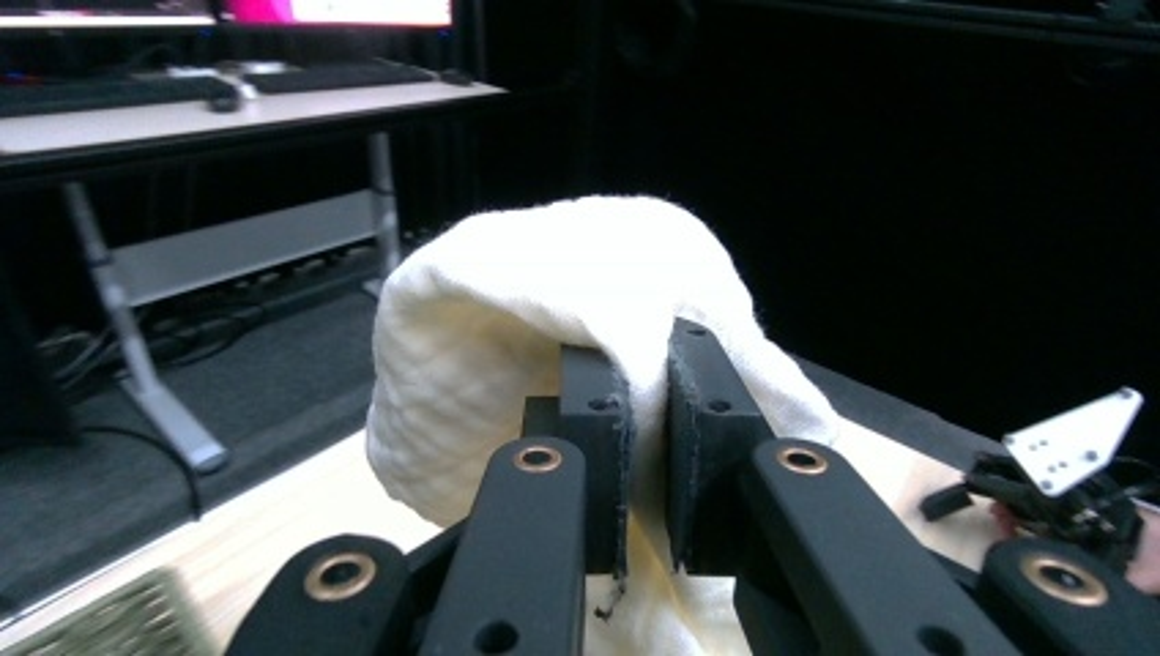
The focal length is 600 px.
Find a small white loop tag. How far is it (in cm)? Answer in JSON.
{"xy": [1065, 446], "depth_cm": 37.6}
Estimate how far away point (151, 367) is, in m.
1.644
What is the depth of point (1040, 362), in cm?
94.7
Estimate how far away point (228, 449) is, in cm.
140.9
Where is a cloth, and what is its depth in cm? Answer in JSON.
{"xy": [578, 271], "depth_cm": 10.4}
